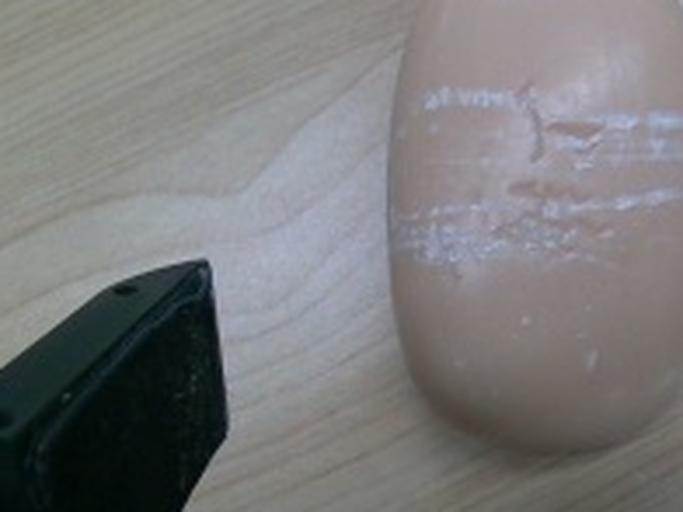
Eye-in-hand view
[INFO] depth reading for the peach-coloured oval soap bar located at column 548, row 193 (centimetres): 12.1
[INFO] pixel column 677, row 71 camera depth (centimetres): 12.1
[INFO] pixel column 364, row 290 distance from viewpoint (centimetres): 15.6
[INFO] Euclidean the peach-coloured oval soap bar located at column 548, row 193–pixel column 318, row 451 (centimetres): 7.1
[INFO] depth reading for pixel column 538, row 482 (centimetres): 14.3
